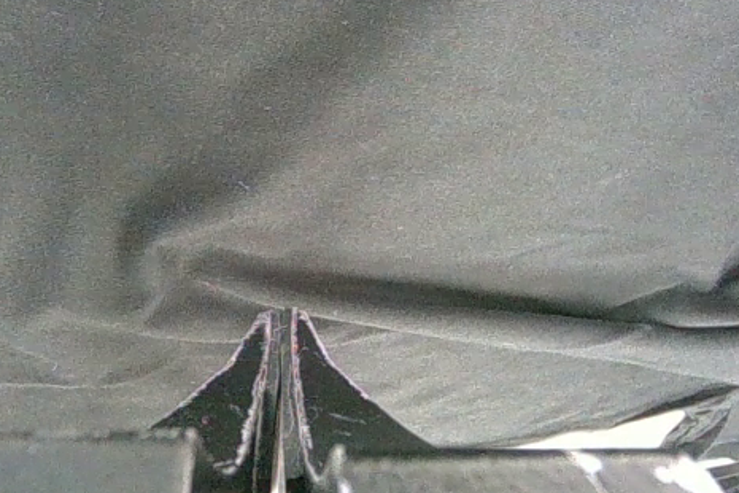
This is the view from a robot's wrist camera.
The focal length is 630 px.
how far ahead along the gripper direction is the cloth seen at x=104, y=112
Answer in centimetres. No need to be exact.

4 centimetres

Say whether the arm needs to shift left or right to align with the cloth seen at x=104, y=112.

left

